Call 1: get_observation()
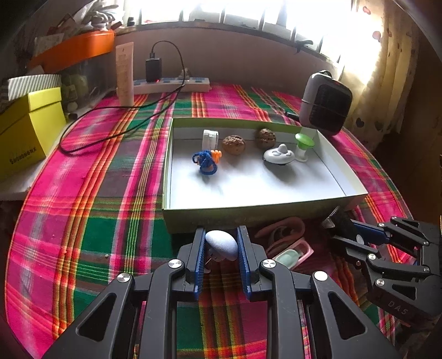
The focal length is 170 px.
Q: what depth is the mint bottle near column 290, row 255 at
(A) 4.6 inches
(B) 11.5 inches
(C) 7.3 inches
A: (A) 4.6 inches
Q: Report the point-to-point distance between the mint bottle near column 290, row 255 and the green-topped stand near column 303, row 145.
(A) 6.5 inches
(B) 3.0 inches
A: (A) 6.5 inches
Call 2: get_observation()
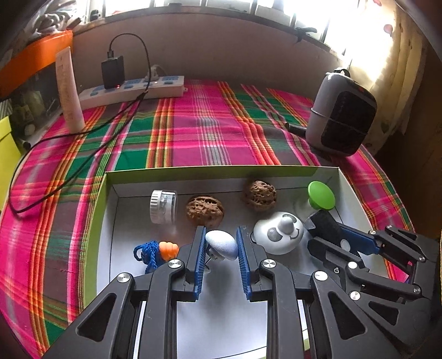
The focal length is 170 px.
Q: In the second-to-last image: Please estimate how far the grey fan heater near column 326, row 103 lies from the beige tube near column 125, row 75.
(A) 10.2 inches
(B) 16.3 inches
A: (B) 16.3 inches
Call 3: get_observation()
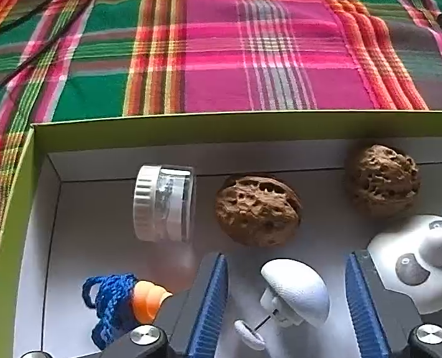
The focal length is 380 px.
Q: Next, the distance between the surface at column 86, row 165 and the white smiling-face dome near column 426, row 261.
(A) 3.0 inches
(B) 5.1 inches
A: (B) 5.1 inches
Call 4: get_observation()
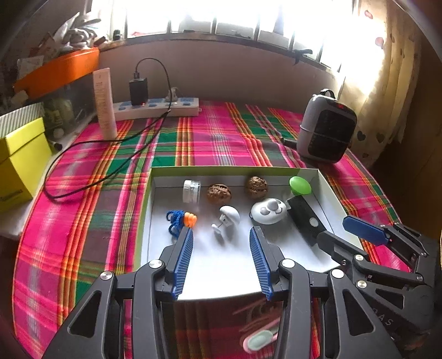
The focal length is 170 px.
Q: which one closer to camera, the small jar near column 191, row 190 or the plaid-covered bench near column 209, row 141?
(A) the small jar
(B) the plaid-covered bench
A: (A) the small jar
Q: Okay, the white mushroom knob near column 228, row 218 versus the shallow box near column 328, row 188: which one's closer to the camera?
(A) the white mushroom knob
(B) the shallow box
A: (A) the white mushroom knob
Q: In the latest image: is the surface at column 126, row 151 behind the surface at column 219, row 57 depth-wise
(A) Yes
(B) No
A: (B) No
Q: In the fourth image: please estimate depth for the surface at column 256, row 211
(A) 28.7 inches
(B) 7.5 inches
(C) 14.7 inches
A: (B) 7.5 inches
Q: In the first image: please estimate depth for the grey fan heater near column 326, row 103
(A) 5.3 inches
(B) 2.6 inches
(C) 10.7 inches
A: (C) 10.7 inches
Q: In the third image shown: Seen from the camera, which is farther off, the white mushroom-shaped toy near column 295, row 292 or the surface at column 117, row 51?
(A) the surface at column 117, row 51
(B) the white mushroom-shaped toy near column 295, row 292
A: (A) the surface at column 117, row 51
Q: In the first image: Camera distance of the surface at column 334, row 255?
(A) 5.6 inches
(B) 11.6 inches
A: (A) 5.6 inches
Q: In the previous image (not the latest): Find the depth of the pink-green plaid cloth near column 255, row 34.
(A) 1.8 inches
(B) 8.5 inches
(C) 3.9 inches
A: (B) 8.5 inches
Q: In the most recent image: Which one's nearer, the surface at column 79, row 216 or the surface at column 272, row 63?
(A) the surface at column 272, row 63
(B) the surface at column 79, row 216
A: (B) the surface at column 79, row 216
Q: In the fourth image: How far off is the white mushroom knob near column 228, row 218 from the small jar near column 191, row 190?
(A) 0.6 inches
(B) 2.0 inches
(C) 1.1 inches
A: (B) 2.0 inches
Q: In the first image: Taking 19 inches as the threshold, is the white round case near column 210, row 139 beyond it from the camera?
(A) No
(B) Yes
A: (A) No
